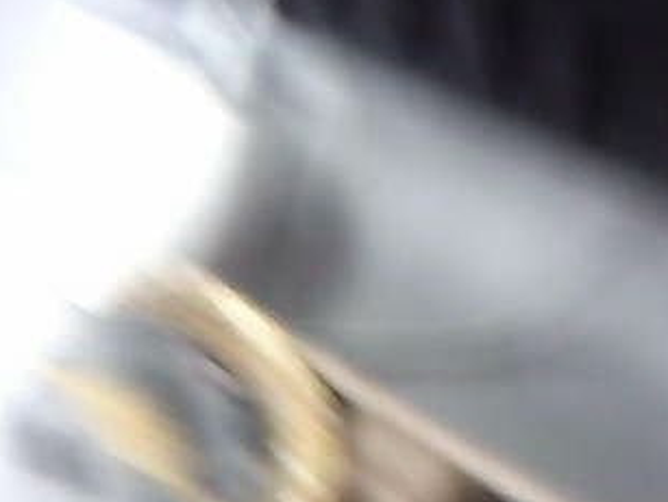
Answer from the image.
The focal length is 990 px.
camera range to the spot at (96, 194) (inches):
9.9
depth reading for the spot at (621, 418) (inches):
9.5
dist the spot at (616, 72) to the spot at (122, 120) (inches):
4.6
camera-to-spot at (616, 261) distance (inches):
9.4
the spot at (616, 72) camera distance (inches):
8.1
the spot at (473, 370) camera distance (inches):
10.0
